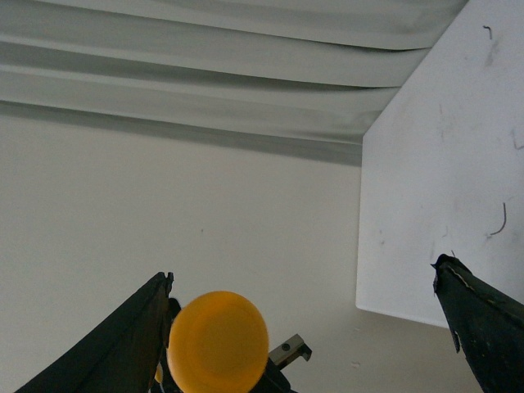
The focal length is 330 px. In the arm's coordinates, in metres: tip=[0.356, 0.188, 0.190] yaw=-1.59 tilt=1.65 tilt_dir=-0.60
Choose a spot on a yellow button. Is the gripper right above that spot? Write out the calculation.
Yellow button: pixel (219, 340)
Spot straight below the gripper: right of the image
Offset right in the image ~ -0.027 m
Offset up in the image ~ 0.012 m
Image right, in the arm's axes = (cos(yaw), sin(yaw)) = (cos(-1.59), sin(-1.59)) = (-0.019, -1.000)
Image up, in the arm's axes = (-sin(yaw), cos(yaw)) = (1.000, -0.019)
Move = offset right * image right + offset up * image up = -0.027 * (-0.019, -1.000) + 0.012 * (1.000, -0.019) = (0.013, 0.027) m
New position = tip + move = (0.356, 0.188) + (0.013, 0.027) = (0.369, 0.215) m
Length of the move = sqrt(0.013**2 + 0.027**2) = 0.030 m
Lined up (within 0.02 m)? 0.030 >= 0.02, so no
